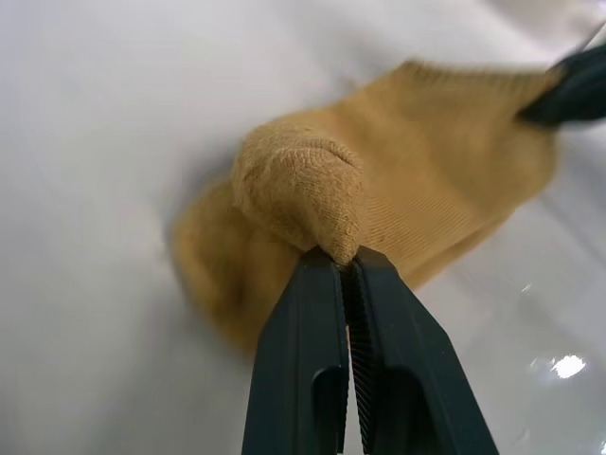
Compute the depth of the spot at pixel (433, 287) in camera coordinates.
It's about 5.9 inches away.
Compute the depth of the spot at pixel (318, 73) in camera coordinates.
It's about 7.8 inches away.
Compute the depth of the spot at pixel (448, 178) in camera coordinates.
It's about 6.2 inches away.
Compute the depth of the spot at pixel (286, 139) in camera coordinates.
It's about 4.5 inches away.
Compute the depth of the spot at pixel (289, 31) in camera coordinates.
It's about 8.2 inches away.
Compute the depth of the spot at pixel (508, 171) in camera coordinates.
It's about 6.3 inches away.
